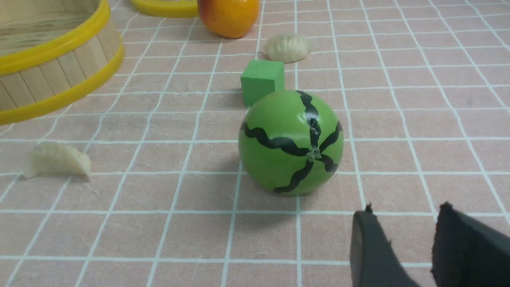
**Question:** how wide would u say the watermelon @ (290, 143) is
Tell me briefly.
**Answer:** From the image, the width of the watermelon @ (290, 143) is estimated at 7.2cm.

